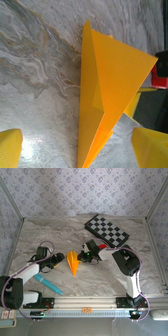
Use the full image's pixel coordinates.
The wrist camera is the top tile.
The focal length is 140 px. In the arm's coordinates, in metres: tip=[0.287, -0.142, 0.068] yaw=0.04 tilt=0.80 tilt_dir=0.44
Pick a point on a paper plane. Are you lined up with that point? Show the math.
Paper plane: pixel (107, 87)
Spot straight below the gripper: (36, 113)
Offset right in the picture ≈ 0.053 m
Offset up in the picture ≈ 0.024 m
Picture right, in the arm's axes = (cos(yaw), sin(yaw)) = (cos(0.04), sin(0.04)) = (0.999, 0.040)
Picture up, in the arm's axes = (-sin(yaw), cos(yaw)) = (-0.040, 0.999)
Move = offset right · picture right + offset up · picture up = 0.053 · (0.999, 0.040) + 0.024 · (-0.040, 0.999) = (0.052, 0.026) m
New position = tip + move = (0.287, -0.142) + (0.052, 0.026) = (0.339, -0.116) m
Distance to move = √(0.052² + 0.026²) = 0.058 m
Lined up (within 0.02 m)? 0.058 ≥ 0.02, so no
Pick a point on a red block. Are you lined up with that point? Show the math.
Red block: pixel (160, 81)
Spot straight below the gripper: (36, 113)
Offset right in the picture ≈ 0.309 m
Offset up in the picture ≈ 0.003 m
Picture right, in the arm's axes = (cos(yaw), sin(yaw)) = (cos(0.04), sin(0.04)) = (0.999, 0.040)
Picture up, in the arm's axes = (-sin(yaw), cos(yaw)) = (-0.040, 0.999)
Move = offset right · picture right + offset up · picture up = 0.309 · (0.999, 0.040) + 0.003 · (-0.040, 0.999) = (0.309, 0.015) m
New position = tip + move = (0.287, -0.142) + (0.309, 0.015) = (0.596, -0.127) m
Distance to move = √(0.309² + 0.015²) = 0.309 m
Lined up (within 0.02 m)? 0.309 ≥ 0.02, so no
